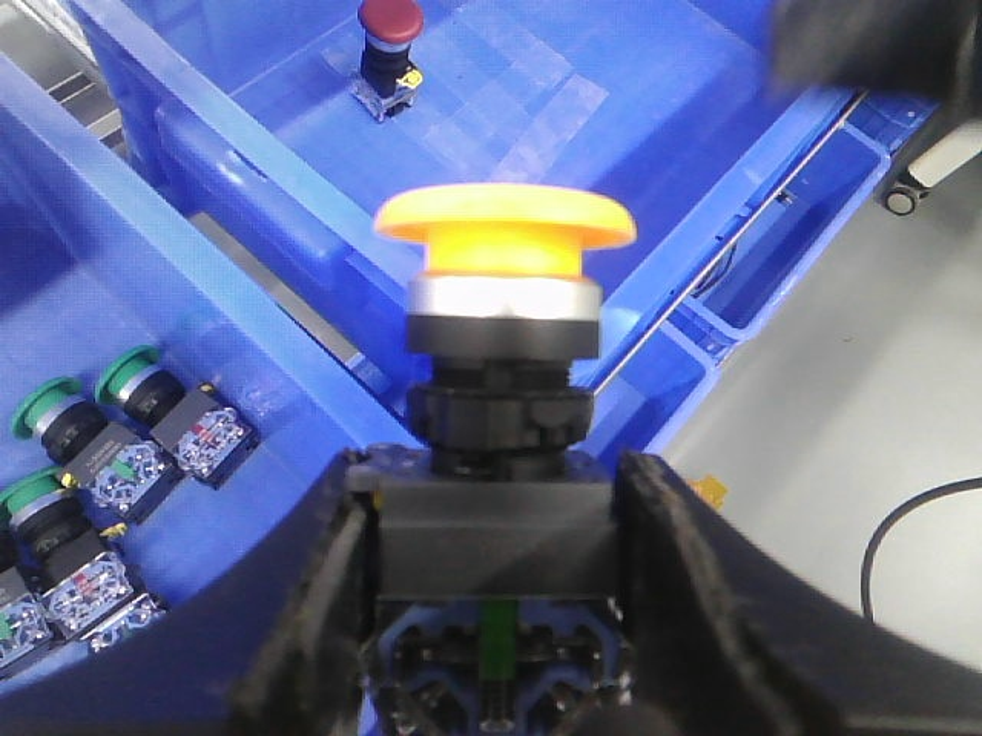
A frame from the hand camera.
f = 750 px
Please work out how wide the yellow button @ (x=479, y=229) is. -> 13 mm
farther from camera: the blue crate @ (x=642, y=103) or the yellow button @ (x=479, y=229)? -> The blue crate
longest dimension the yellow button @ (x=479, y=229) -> 38 mm
